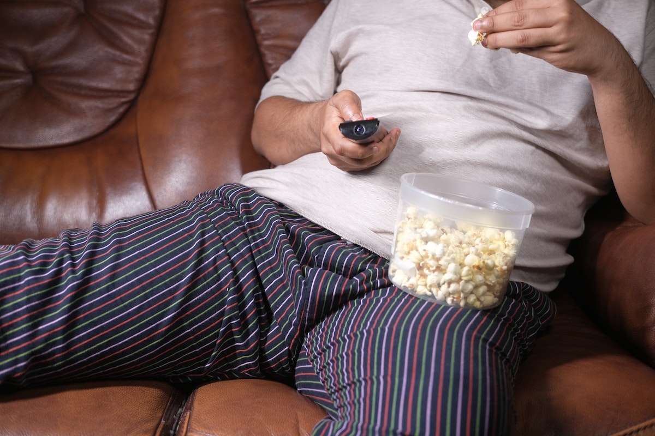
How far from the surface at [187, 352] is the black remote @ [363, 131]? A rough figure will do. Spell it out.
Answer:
three hundred eighty-eight millimetres
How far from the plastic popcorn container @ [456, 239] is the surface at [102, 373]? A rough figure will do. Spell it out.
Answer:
five hundred eight millimetres
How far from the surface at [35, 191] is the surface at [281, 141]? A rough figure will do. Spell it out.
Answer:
four hundred ninety-four millimetres
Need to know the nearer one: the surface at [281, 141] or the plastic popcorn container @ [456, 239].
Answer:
the plastic popcorn container @ [456, 239]
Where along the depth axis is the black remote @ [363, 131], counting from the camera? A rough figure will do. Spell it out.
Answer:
nine hundred seventy-seven millimetres
